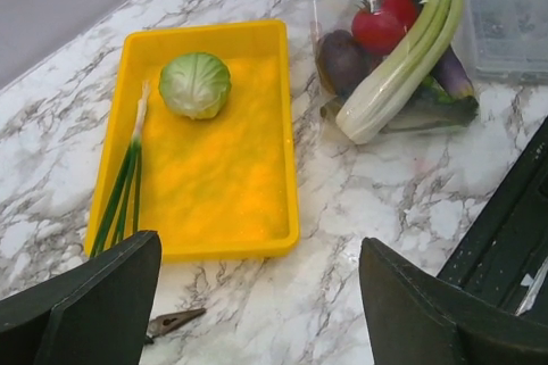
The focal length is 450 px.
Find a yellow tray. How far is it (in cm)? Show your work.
Location: (219, 180)
Endpoints: (104, 145), (293, 138)
Span in the image = sqrt((293 - 104)^2 + (145 - 138)^2) = 189 px
Actual span: about 24.6 cm
Distance from the camera = focal length * actual span / span in the image = 450 * 24.6 / 189 = 58.6 cm
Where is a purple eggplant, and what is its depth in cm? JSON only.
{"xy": [449, 73], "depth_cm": 57.9}
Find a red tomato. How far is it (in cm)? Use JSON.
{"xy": [381, 24], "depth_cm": 56.2}
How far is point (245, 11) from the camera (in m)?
0.782
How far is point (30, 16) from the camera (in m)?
0.715
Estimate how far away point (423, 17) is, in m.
0.546
